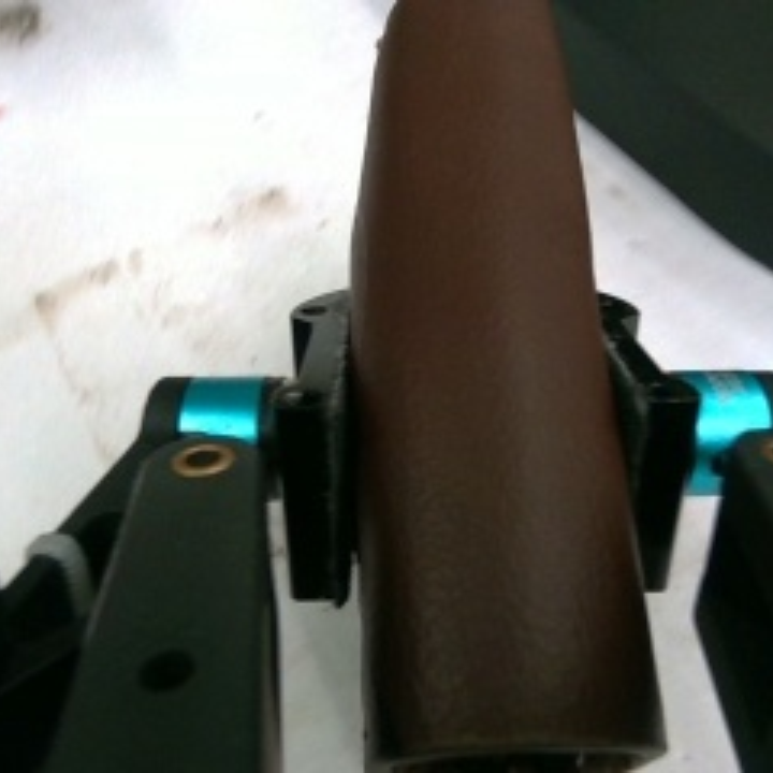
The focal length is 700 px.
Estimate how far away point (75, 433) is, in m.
0.167
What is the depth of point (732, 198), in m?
0.180
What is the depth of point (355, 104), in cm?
22.8
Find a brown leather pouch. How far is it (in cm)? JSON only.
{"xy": [510, 658], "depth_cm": 7.1}
